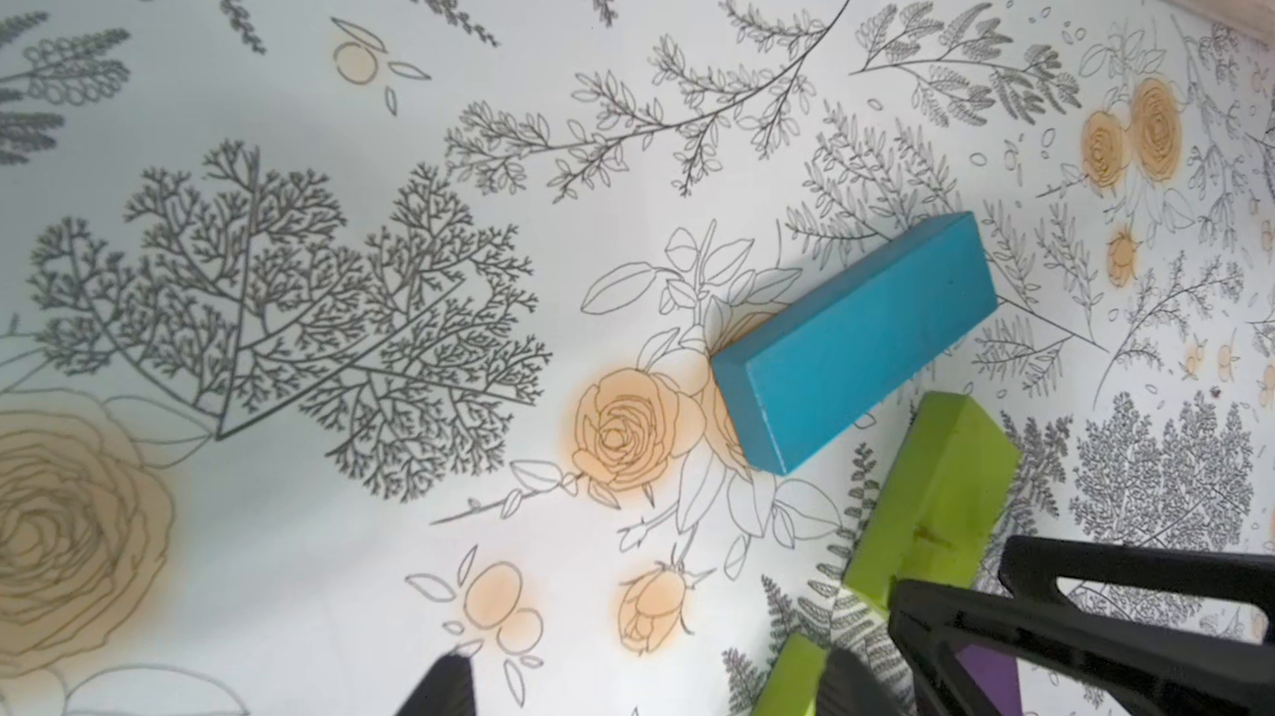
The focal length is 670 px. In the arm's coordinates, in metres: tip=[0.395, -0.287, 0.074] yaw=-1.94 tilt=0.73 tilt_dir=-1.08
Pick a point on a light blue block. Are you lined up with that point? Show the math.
Light blue block: pixel (815, 367)
Spot straight below the gripper: (509, 576)
Error right in the picture ≈ 0.070 m
Error up in the picture ≈ 0.040 m
Picture right, in the arm's axes = (cos(yaw), sin(yaw)) = (cos(-1.94), sin(-1.94)) = (-0.361, -0.933)
Picture up, in the arm's axes = (-sin(yaw), cos(yaw)) = (0.933, -0.361)
Move = error right · picture right + error up · picture up = 0.070 · (-0.361, -0.933) + 0.040 · (0.933, -0.361) = (0.012, -0.080) m
Goal = tip + move = (0.395, -0.287) + (0.012, -0.080) = (0.407, -0.367) m
Length of the move = √(0.012² + (-0.080)²) = 0.081 m
Lined up (within 0.02 m)? 0.081 ≥ 0.02, so no
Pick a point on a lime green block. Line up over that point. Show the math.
Lime green block: pixel (948, 484)
Spot straight below the gripper: (509, 576)
Error right in the picture ≈ 0.119 m
Error up in the picture ≈ 0.009 m
Picture right, in the arm's axes = (cos(yaw), sin(yaw)) = (cos(-1.94), sin(-1.94)) = (-0.361, -0.933)
Picture up, in the arm's axes = (-sin(yaw), cos(yaw)) = (0.933, -0.361)
Move = error right · picture right + error up · picture up = 0.119 · (-0.361, -0.933) + 0.009 · (0.933, -0.361) = (-0.035, -0.114) m
Goal = tip + move = (0.395, -0.287) + (-0.035, -0.114) = (0.360, -0.401) m
Length of the move = √((-0.035)² + (-0.114)²) = 0.119 m
Already lined up (within 0.02 m)? 0.119 ≥ 0.02, so no
